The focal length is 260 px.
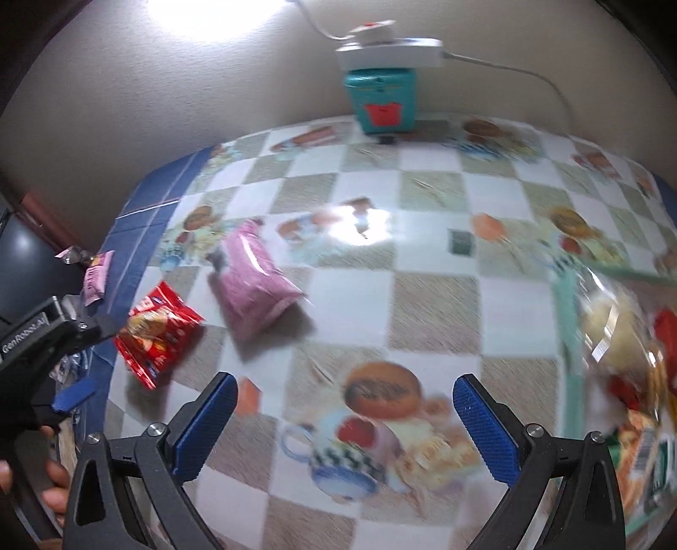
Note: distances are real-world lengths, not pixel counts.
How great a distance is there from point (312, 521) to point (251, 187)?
1.106 ft

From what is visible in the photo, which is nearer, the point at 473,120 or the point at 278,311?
the point at 278,311

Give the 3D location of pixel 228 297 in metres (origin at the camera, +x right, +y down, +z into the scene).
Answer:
(-0.084, -0.001, 0.178)

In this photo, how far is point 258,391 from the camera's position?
0.575 ft

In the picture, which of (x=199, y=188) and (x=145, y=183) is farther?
(x=145, y=183)

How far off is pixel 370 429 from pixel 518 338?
119mm

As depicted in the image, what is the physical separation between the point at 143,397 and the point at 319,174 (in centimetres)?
30.5

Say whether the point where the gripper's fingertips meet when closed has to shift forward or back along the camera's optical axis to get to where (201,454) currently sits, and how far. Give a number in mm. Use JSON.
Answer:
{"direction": "back", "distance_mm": 61}

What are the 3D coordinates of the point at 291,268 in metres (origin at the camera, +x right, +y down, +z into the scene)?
(-0.043, -0.025, 0.214)

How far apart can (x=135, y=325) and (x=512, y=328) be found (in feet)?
0.977

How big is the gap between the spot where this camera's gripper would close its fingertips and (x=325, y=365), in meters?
0.048

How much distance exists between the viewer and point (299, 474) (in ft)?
0.472

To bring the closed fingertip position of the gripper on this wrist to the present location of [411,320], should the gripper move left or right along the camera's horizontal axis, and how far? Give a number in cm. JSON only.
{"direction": "right", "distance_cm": 4.6}

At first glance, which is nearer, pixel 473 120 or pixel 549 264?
pixel 549 264

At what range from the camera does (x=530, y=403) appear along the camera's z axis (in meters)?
0.130

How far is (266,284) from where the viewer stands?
17.8 centimetres

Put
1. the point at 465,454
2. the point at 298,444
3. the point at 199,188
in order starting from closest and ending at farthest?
1. the point at 465,454
2. the point at 298,444
3. the point at 199,188

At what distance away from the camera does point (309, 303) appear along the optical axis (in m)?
0.196

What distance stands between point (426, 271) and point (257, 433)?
0.563ft

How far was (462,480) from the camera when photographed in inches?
4.76

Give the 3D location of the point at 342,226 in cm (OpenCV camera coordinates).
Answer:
(-0.1, -6.3, 22.1)

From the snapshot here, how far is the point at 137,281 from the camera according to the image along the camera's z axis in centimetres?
26.7

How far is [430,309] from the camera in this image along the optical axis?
0.174 metres

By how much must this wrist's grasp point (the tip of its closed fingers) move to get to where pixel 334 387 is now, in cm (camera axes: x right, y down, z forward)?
(-0.7, 2.3, 3.7)

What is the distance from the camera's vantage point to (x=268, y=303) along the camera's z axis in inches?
6.94

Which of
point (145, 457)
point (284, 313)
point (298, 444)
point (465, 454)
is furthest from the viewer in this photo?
point (284, 313)

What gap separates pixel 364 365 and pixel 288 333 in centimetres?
6.2
